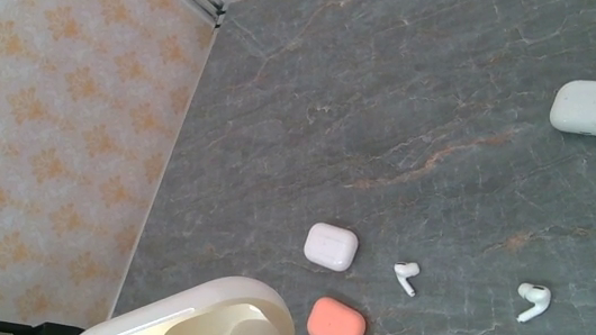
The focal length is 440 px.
Which side of the image would the proud earbud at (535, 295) move toward on its way to the charging case at (202, 313), the left or the right?
Answer:
left
If the small white case at (330, 245) were picked up and set down at the proud earbud, which way would it have moved across the image: left or right?
Answer:
right
Is the small white case at (330, 245) narrow enough to fit between gripper fingers that open to 3 inches?
Answer:
yes
The small white case at (330, 245) is fixed in place. Closer to the camera or farther from it: which way does the charging case at (202, 313) have to go to reach it?
Answer:
farther
Would getting the proud earbud to the charging case at (202, 313) involve moving it closer to the camera or farther from the camera?
Answer:
closer
